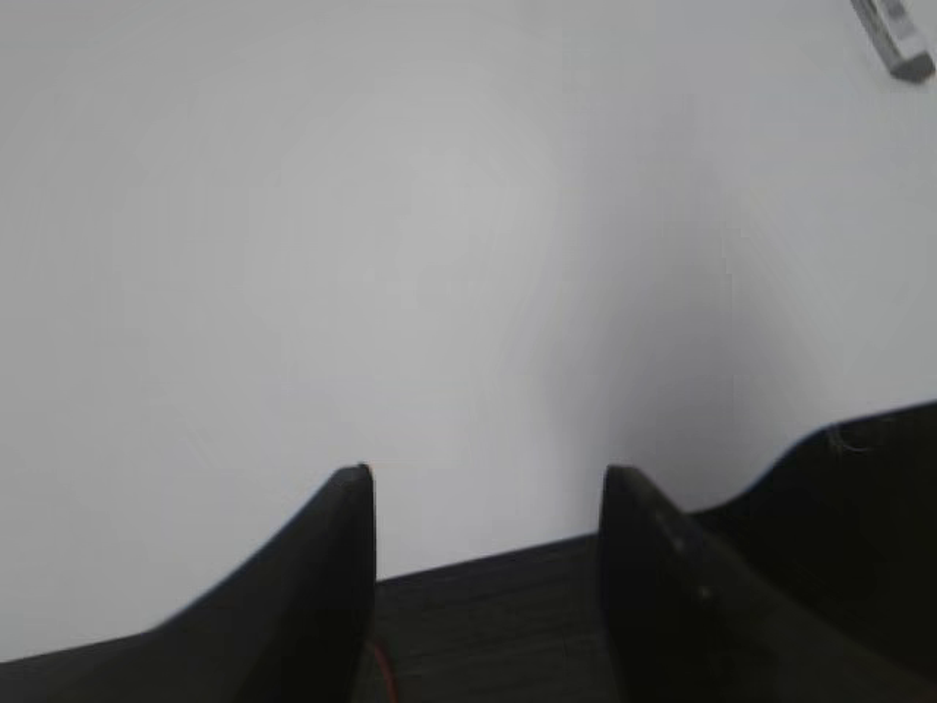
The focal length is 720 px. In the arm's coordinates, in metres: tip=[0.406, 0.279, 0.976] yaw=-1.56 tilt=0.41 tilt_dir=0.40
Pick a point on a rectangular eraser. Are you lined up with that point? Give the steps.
Rectangular eraser: pixel (886, 21)
Going straight down, the gripper lands at: (548, 408)
Error right in the image ≈ 0.131 m
Error up in the image ≈ 0.158 m
Image right, in the arm's axes = (cos(yaw), sin(yaw)) = (cos(-1.56), sin(-1.56)) = (0.011, -1.000)
Image up, in the arm's axes = (-sin(yaw), cos(yaw)) = (1.000, 0.011)
Move = error right × image right + error up × image up = 0.131 × (0.011, -1.000) + 0.158 × (1.000, 0.011) = (0.159, -0.129) m
Goal = tip + move = (0.406, 0.279) + (0.159, -0.129) = (0.565, 0.150) m
Distance to move = √(0.159² + (-0.129)²) = 0.205 m
Lined up (within 0.02 m)? 0.205 ≥ 0.02, so no
